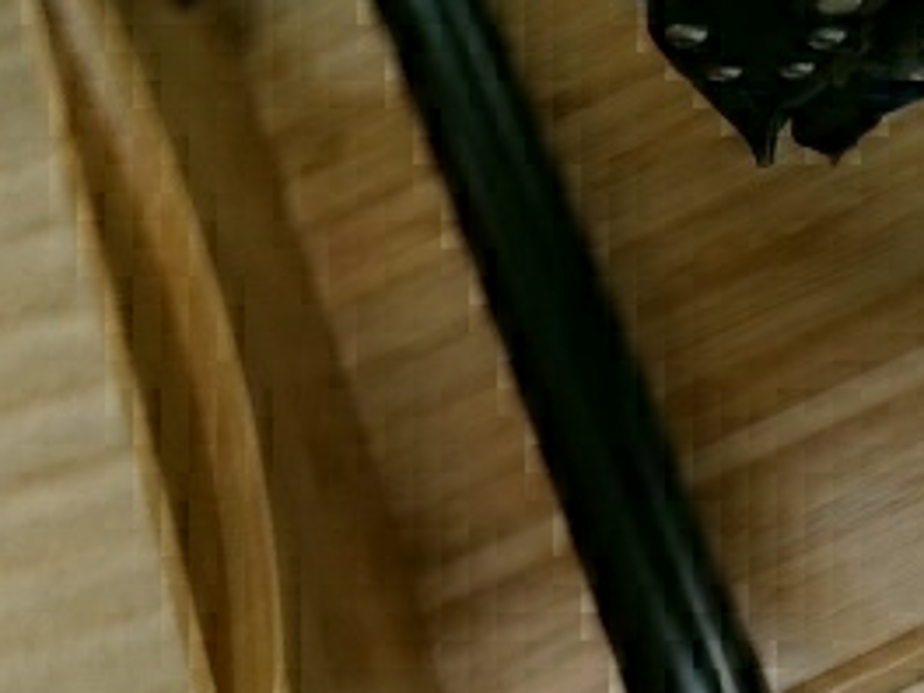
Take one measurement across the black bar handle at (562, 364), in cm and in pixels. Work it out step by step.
Real size: about 2.0 cm
Edge pixels: (519, 381), (627, 339)
Size in the image = sqrt((627 - 519)^2 + (381 - 339)^2) = 116 px
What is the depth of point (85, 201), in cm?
16.4
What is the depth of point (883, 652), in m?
0.225
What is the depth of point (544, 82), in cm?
26.8
